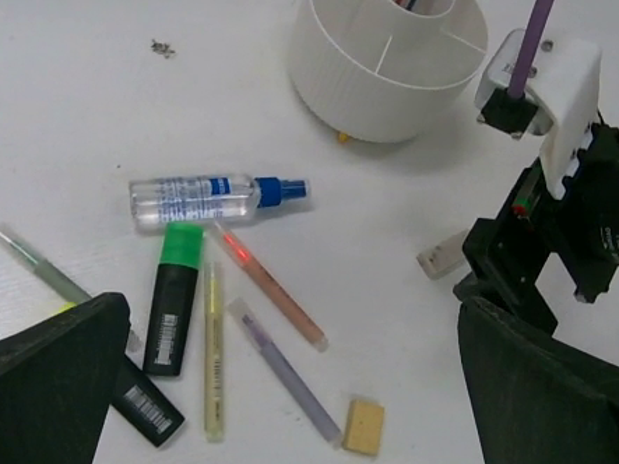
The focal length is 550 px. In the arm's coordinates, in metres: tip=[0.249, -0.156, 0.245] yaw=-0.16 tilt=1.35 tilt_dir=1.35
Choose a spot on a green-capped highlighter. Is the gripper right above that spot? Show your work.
Green-capped highlighter: pixel (183, 238)
Where the gripper would land: (201, 422)
Error right in the picture ≈ -0.025 m
Error up in the picture ≈ 0.119 m
Picture right, in the arm's axes = (cos(yaw), sin(yaw)) = (cos(-0.16), sin(-0.16)) = (0.987, -0.159)
Picture up, in the arm's axes = (-sin(yaw), cos(yaw)) = (0.159, 0.987)
Move = error right * picture right + error up * picture up = -0.025 * (0.987, -0.159) + 0.119 * (0.159, 0.987) = (-0.006, 0.121) m
New position = tip + move = (0.249, -0.156) + (-0.006, 0.121) = (0.243, -0.035) m
Length of the move = sqrt((-0.006)^2 + 0.121^2) = 0.121 m
Lined up (within 0.02 m)? 0.121 >= 0.02, so no
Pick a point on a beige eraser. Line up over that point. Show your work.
Beige eraser: pixel (366, 415)
Where the gripper would land: (201, 422)
Error right in the picture ≈ 0.108 m
Error up in the picture ≈ 0.008 m
Picture right, in the arm's axes = (cos(yaw), sin(yaw)) = (cos(-0.16), sin(-0.16)) = (0.987, -0.159)
Picture up, in the arm's axes = (-sin(yaw), cos(yaw)) = (0.159, 0.987)
Move = error right * picture right + error up * picture up = 0.108 * (0.987, -0.159) + 0.008 * (0.159, 0.987) = (0.108, -0.009) m
New position = tip + move = (0.249, -0.156) + (0.108, -0.009) = (0.357, -0.165) m
Length of the move = sqrt(0.108^2 + (-0.009)^2) = 0.108 m
Lined up to begin with (within 0.02 m)? 0.108 >= 0.02, so no
